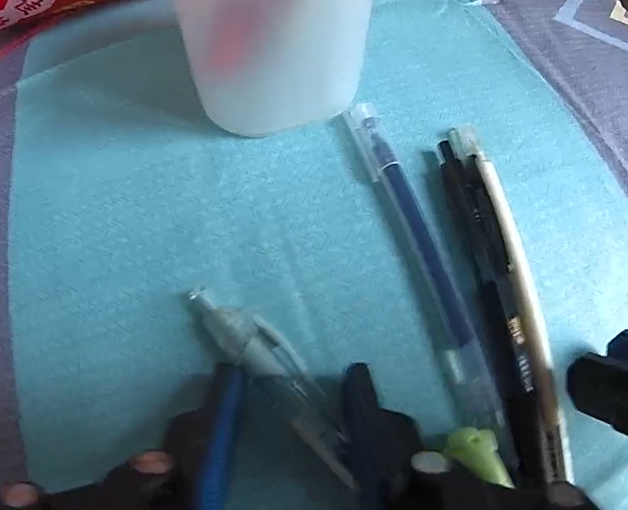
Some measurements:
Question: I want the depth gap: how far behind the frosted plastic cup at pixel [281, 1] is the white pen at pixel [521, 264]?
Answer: 0.023 m

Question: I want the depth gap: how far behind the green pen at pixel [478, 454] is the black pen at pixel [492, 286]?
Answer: 0.027 m

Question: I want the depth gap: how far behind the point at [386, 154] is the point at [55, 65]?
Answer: 0.029 m

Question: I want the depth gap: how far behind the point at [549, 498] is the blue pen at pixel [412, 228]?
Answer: 0.080 m

